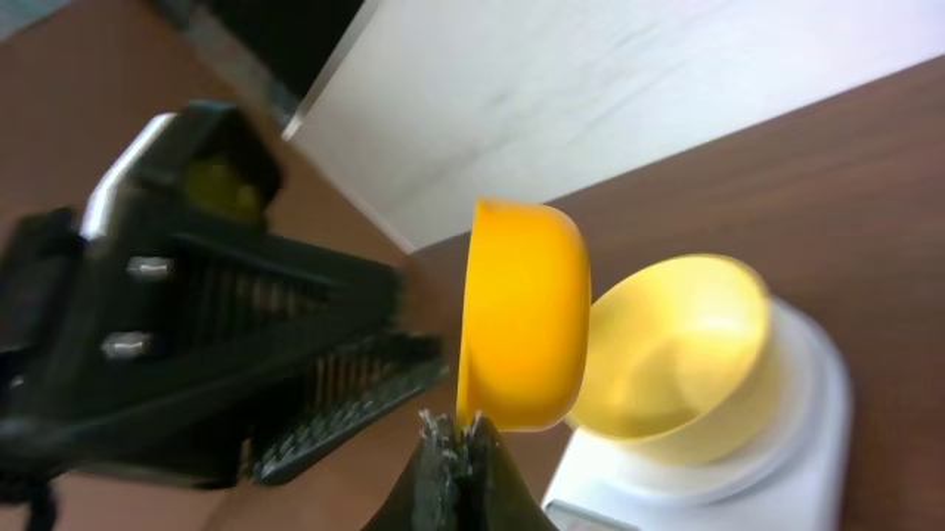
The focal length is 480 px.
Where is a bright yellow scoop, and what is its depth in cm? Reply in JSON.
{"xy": [523, 347], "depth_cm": 10.7}
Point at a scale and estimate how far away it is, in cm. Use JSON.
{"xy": [770, 488], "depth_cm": 21.9}
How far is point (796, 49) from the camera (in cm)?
42.1
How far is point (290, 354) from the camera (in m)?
0.11
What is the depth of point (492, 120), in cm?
67.8
